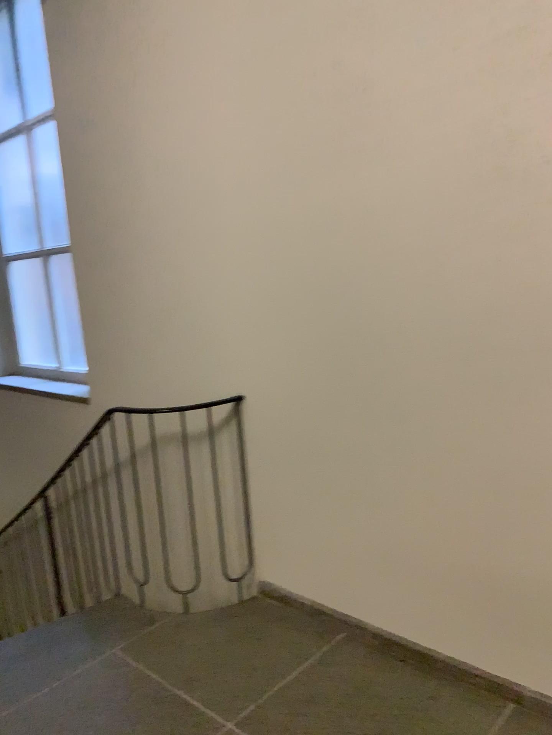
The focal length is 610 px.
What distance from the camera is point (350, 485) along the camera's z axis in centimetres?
233

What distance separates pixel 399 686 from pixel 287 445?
960 mm

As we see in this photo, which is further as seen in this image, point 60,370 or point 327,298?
point 60,370

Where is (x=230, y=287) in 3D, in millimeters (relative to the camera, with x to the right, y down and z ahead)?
(-192, -311, 2619)

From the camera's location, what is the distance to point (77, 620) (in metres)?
2.63

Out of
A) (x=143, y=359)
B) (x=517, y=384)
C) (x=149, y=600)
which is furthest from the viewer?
(x=149, y=600)

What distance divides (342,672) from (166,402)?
1.50 m

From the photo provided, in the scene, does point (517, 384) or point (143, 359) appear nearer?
point (517, 384)

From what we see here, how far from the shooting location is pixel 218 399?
9.08ft

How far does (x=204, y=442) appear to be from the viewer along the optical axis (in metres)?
2.97

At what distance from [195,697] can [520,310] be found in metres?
1.67

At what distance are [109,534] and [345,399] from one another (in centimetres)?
199

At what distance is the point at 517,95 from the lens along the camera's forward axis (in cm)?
167

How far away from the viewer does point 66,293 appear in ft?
13.9

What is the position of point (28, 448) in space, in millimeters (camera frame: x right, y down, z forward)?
(-1745, 628, 4328)

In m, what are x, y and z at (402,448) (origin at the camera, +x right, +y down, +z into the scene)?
(0.45, 0.31, 2.14)

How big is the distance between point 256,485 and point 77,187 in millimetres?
1912

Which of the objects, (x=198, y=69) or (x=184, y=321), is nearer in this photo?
(x=198, y=69)

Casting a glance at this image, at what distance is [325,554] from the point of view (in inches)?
97.6

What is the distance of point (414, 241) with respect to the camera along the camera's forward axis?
198 centimetres

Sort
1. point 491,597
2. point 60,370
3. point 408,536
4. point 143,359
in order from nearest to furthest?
1. point 491,597
2. point 408,536
3. point 143,359
4. point 60,370

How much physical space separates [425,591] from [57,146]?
2.96m

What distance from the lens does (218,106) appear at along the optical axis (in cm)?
249
